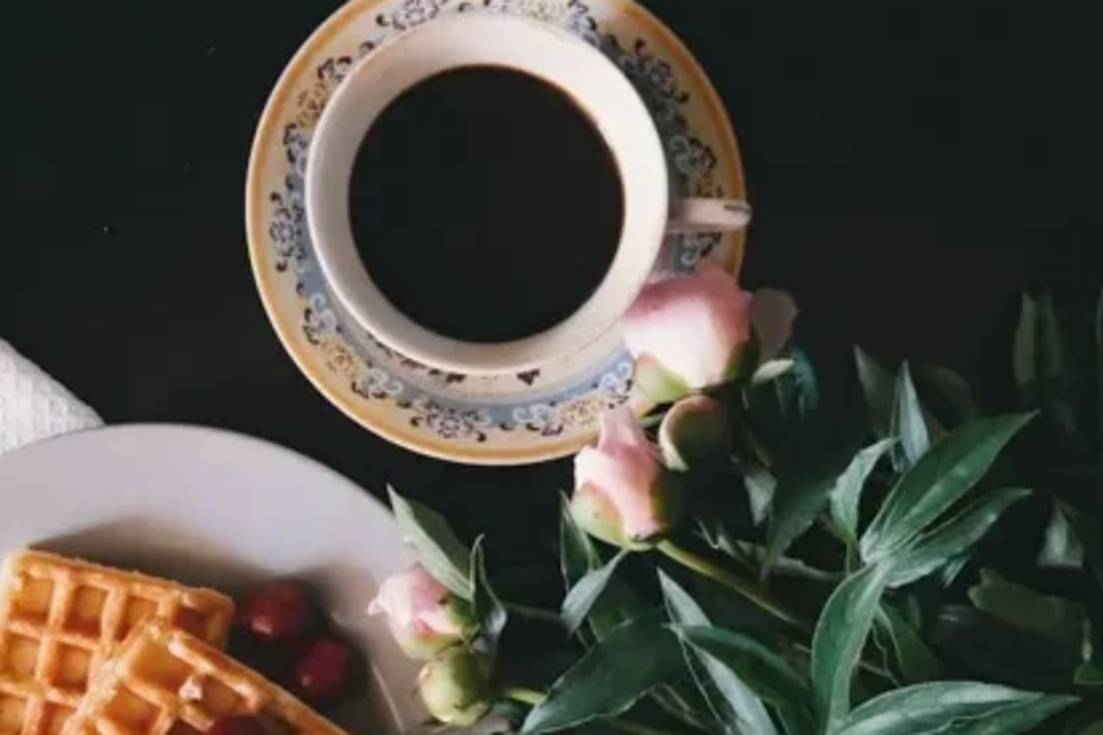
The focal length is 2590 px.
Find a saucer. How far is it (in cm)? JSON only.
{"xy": [391, 375], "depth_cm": 76.7}
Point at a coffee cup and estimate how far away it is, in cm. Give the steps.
Pixel: (503, 228)
Edges: (305, 175), (743, 223)
Span in the image = sqrt((743 - 305)^2 + (223 - 175)^2) = 441 px
Physical span ≈ 12.7 cm
Distance from the camera = focal length * physical span / span in the image = 2590 * 12.7 / 441 = 74.6 cm
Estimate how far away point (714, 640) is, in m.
0.614
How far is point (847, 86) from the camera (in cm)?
77.5
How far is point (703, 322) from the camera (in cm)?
61.1
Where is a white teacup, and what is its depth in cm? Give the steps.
Pixel: (604, 116)
Edges: (311, 153), (749, 217)
Span in the image = sqrt((749 - 311)^2 + (217 - 153)^2) = 443 px
Physical span ≈ 12.7 cm
Distance from the camera = focal length * physical span / span in the image = 2590 * 12.7 / 443 = 74.3 cm
